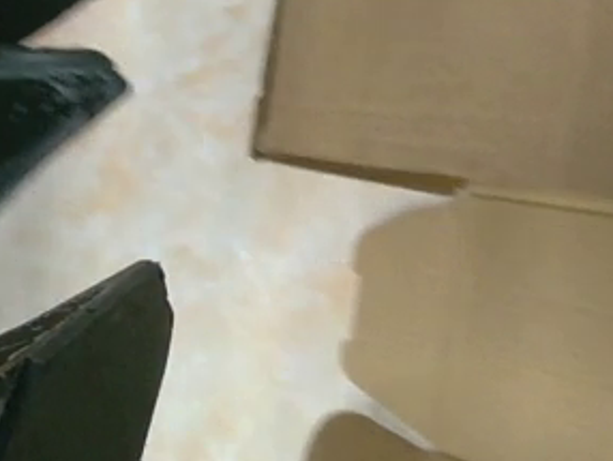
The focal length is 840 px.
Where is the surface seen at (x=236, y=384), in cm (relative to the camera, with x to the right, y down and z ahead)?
(-3.2, 7.3, 41.8)

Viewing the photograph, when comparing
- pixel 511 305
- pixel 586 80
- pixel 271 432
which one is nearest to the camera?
pixel 586 80

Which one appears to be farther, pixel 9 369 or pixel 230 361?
pixel 230 361

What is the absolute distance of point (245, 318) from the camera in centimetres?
41.5

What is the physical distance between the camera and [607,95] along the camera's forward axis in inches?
6.65

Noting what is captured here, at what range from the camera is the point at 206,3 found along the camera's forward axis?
44.3cm

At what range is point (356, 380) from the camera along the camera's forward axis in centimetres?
36.1

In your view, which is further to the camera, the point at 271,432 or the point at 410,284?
the point at 271,432

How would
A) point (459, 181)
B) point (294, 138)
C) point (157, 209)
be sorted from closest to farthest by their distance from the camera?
point (459, 181), point (294, 138), point (157, 209)

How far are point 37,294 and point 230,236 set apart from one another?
0.637 feet

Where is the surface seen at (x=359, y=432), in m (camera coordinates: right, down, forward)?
(0.023, 0.083, 0.356)

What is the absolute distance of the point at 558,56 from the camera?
0.177 meters

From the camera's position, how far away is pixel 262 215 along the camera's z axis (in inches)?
16.01

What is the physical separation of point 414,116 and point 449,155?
15mm

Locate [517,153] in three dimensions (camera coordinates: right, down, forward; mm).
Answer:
(47, -17, 183)

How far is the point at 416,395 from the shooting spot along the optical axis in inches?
13.26

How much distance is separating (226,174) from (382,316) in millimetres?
122

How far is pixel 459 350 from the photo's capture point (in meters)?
0.322

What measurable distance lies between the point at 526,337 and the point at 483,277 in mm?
28

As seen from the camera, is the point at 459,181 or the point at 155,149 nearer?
the point at 459,181

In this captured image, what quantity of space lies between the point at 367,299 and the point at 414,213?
0.144 ft

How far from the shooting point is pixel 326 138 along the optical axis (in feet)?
0.753

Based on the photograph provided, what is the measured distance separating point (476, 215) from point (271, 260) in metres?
0.119
